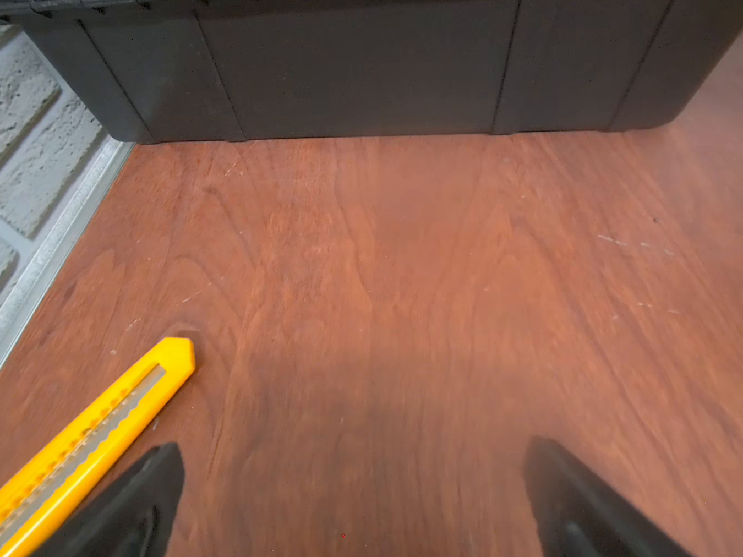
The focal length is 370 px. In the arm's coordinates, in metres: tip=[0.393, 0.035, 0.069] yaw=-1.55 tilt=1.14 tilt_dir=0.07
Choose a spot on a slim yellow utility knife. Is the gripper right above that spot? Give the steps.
Slim yellow utility knife: pixel (92, 436)
Where the gripper would land: (376, 491)
Gap right in the image ≈ -0.119 m
Gap up in the image ≈ 0.018 m
Image right, in the arm's axes = (cos(yaw), sin(yaw)) = (cos(-1.55), sin(-1.55)) = (0.021, -1.000)
Image up, in the arm's axes = (-sin(yaw), cos(yaw)) = (1.000, 0.021)
Move = gap right × image right + gap up × image up = -0.119 × (0.021, -1.000) + 0.018 × (1.000, 0.021) = (0.016, 0.119) m
Target = tip + move = (0.393, 0.035) + (0.016, 0.119) = (0.409, 0.154) m
Distance to move = √(0.016² + 0.119²) = 0.120 m
Lined up (within 0.02 m)? 0.120 ≥ 0.02, so no
